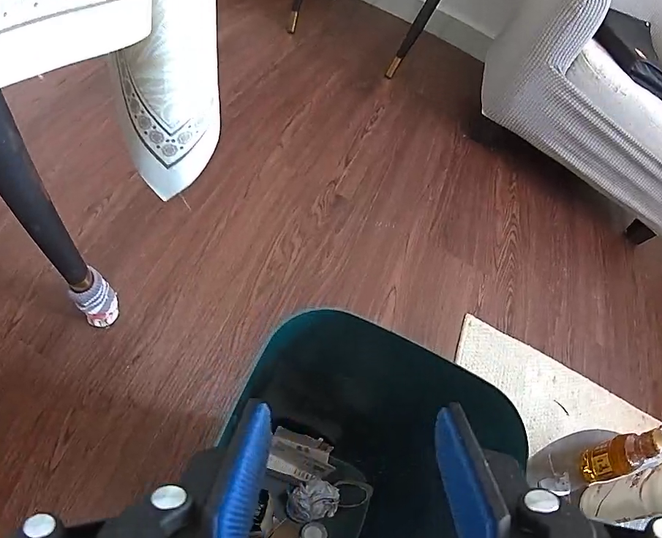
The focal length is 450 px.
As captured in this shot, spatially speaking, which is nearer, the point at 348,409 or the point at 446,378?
the point at 446,378

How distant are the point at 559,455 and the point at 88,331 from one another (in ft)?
2.071

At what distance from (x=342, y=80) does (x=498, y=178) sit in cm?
43.8

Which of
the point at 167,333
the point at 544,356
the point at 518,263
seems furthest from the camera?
the point at 518,263

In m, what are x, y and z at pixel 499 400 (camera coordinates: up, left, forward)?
(-0.103, -0.132, 0.325)

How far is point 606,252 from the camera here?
1.007 m

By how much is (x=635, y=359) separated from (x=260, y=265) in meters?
0.829

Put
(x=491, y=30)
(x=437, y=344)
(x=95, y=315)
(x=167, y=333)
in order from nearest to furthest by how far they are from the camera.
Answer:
1. (x=95, y=315)
2. (x=167, y=333)
3. (x=437, y=344)
4. (x=491, y=30)

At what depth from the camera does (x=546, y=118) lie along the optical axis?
0.866 m

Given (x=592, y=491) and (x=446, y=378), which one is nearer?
(x=446, y=378)

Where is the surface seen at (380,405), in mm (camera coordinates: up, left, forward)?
(-131, -47, 418)

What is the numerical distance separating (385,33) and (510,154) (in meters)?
0.560

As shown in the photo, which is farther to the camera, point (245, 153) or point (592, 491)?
point (245, 153)

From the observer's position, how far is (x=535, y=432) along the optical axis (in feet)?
2.110

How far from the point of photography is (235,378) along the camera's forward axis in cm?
55.8

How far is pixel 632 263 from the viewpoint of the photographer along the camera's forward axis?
3.378 feet

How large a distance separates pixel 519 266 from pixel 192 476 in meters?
0.868

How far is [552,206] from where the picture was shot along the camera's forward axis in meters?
1.022

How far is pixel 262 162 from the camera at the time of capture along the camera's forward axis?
2.575ft

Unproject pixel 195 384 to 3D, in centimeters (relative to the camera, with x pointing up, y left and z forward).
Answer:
(-14.4, 17.2, 53.8)

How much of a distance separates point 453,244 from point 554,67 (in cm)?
43.3

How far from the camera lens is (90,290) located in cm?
47.8

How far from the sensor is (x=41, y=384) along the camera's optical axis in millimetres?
467
